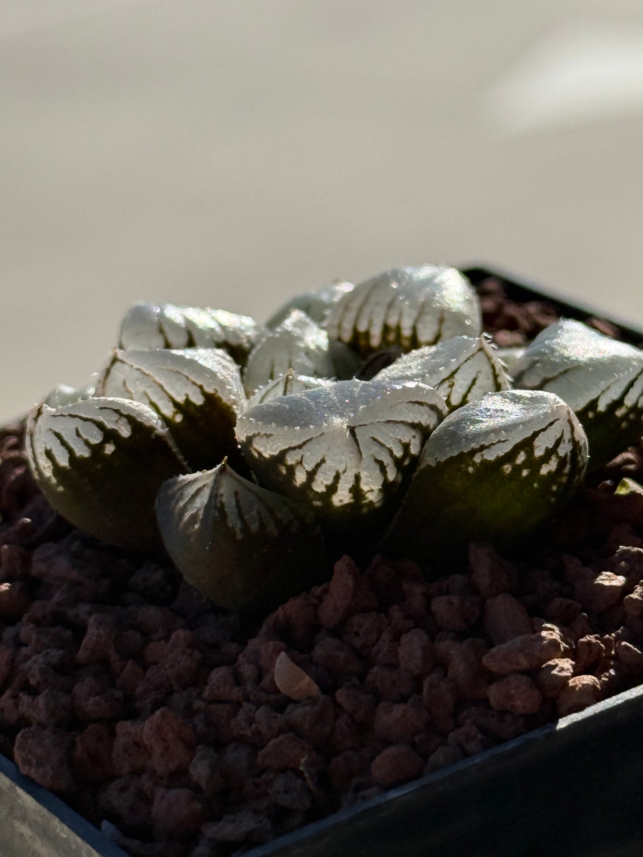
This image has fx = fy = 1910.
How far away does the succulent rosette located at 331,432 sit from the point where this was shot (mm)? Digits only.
154
